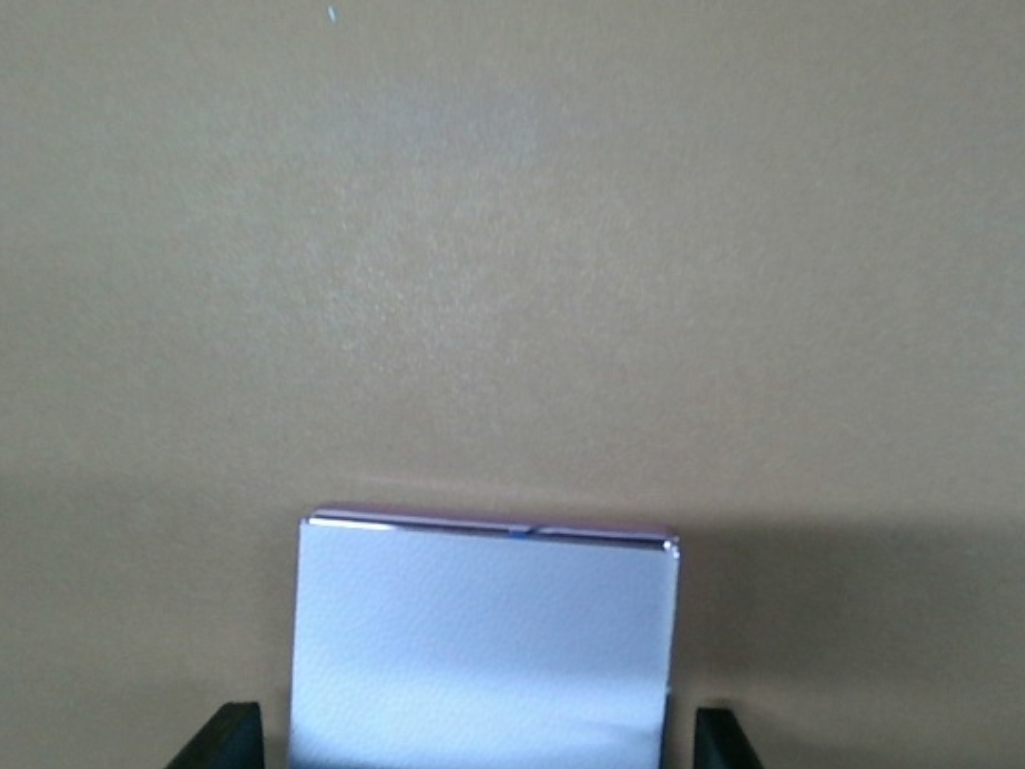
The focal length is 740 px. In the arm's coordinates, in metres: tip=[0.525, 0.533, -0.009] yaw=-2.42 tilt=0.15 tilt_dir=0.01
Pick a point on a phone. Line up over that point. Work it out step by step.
Phone: pixel (477, 712)
Where the gripper would land: (486, 726)
Gap right in the picture ≈ 0.003 m
Gap up in the picture ≈ 0.014 m
Picture right, in the arm's axes = (cos(yaw), sin(yaw)) = (cos(-2.42), sin(-2.42)) = (-0.751, -0.661)
Picture up, in the arm's axes = (-sin(yaw), cos(yaw)) = (0.661, -0.751)
Move = gap right × picture right + gap up × picture up = 0.003 × (-0.751, -0.661) + 0.014 × (0.661, -0.751) = (0.007, -0.012) m
New position = tip + move = (0.525, 0.533) + (0.007, -0.012) = (0.532, 0.521) m
Distance to move = √(0.007² + (-0.012)²) = 0.014 m
Already lined up (within 0.02 m)? 0.014 < 0.02, so yes
